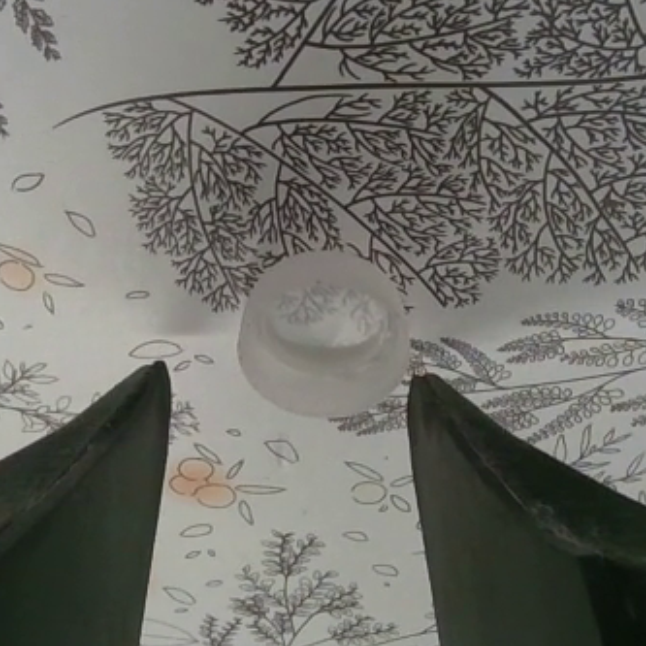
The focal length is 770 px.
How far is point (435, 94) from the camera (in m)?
0.129
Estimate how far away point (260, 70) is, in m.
0.128
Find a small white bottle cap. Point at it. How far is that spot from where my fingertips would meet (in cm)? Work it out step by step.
Where the fingertips would meet: at (287, 384), depth ≈ 14.9 cm
Small white bottle cap: at (324, 326), depth ≈ 15.5 cm
Ahead = object depth - fingertip depth = 15.5 - 14.9 = 0.6 cm
Right of the fingertips ≈ 0.7 cm
Down from the fingertips ≈ -1.1 cm
Distance = √(ahead² + right² + down²) = √(0.6² + 0.7² + (-1.1)²) = 1.4 cm
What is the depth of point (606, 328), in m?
0.153
